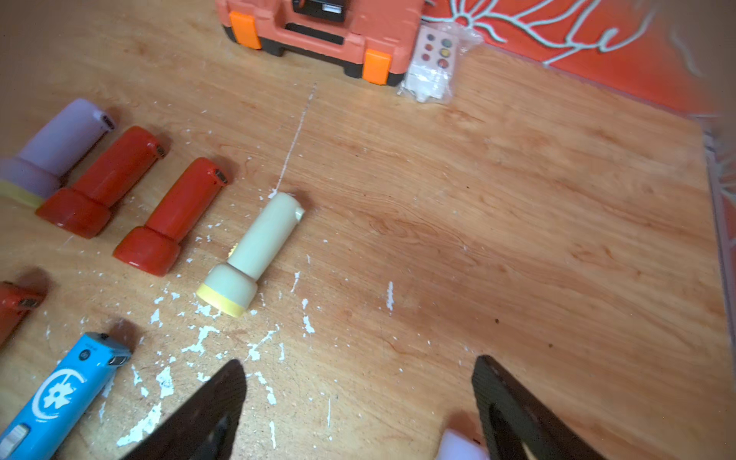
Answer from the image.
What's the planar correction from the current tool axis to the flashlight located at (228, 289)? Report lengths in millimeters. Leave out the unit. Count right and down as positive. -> (-121, 66)
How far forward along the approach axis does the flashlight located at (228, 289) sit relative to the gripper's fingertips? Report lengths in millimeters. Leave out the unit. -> 120
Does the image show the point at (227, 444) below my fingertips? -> yes
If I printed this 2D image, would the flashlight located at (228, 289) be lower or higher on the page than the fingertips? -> higher
